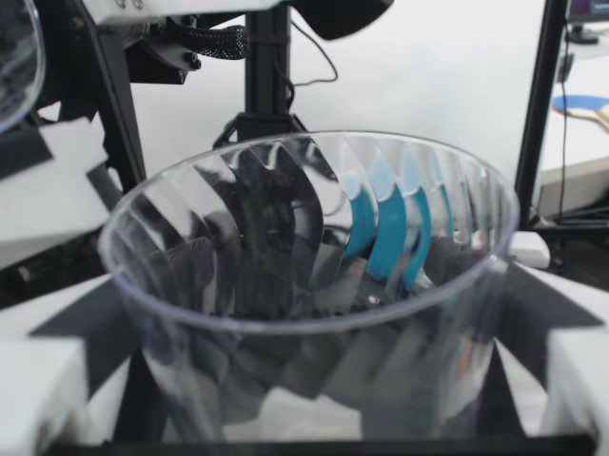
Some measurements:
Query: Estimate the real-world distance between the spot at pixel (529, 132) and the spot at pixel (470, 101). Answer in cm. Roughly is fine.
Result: around 8 cm
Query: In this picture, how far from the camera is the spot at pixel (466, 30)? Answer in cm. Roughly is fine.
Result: around 71 cm
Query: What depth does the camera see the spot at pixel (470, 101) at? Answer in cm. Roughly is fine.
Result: around 75 cm
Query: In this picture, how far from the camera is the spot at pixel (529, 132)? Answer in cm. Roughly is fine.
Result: around 71 cm
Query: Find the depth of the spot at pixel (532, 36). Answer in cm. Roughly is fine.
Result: around 70 cm
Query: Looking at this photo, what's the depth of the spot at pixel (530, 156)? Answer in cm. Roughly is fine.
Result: around 72 cm
